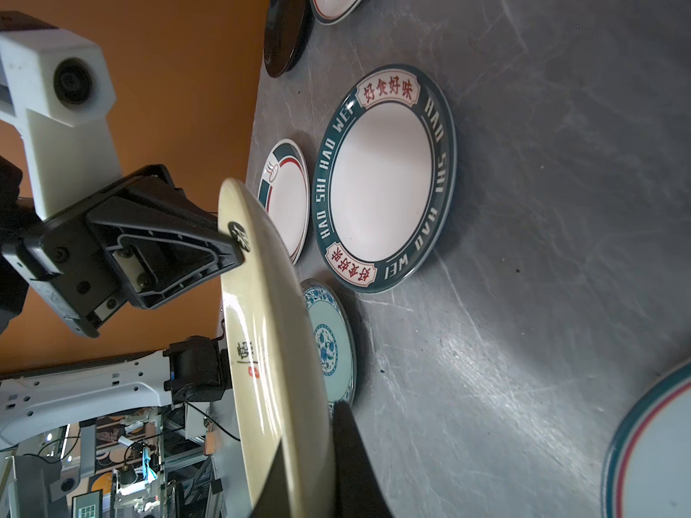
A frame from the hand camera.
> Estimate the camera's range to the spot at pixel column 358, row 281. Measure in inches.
10.8 in
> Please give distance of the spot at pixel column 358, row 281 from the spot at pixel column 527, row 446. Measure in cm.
15.5 cm
